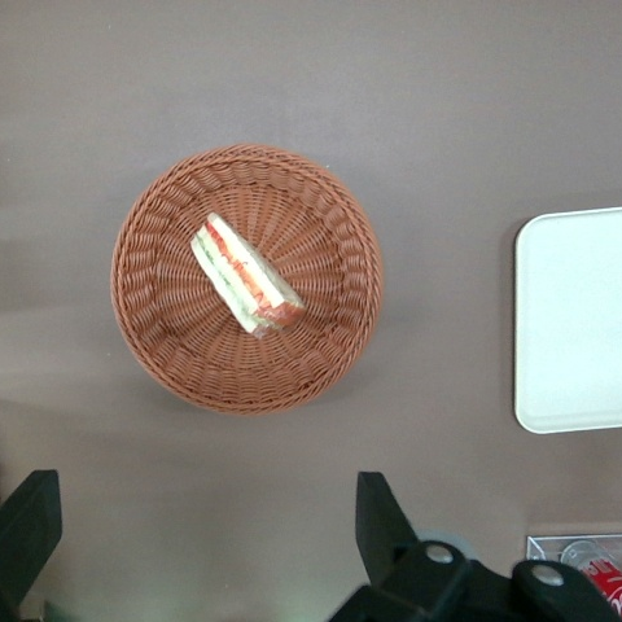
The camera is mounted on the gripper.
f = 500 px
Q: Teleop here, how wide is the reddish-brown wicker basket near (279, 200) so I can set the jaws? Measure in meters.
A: Roughly 0.290 meters.
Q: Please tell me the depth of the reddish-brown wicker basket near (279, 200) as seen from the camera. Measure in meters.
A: Roughly 0.563 meters.
